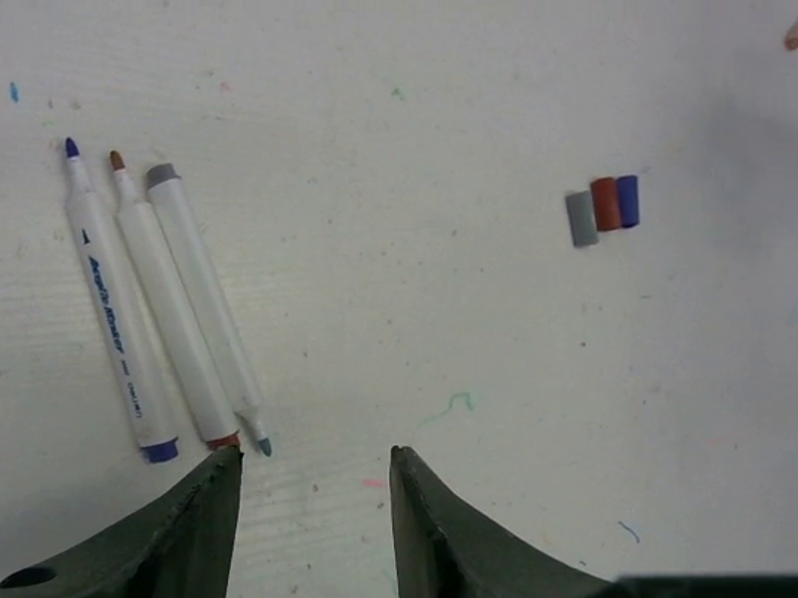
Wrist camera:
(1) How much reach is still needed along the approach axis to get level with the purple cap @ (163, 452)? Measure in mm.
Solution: 29
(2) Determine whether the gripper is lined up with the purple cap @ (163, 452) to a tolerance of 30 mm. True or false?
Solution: false
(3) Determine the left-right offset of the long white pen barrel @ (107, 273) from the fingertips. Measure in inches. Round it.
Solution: left: 3
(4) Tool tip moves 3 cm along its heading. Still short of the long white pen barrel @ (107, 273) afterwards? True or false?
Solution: true
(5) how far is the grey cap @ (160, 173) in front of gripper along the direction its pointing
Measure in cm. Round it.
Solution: 10
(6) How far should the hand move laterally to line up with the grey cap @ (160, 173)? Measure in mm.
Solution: left: 59
